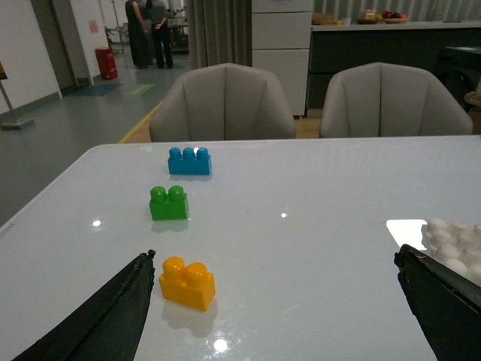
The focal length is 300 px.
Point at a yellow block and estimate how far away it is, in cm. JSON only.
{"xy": [186, 283], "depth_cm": 36.9}
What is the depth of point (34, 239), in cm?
51.5
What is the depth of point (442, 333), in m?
0.081
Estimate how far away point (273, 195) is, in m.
0.616
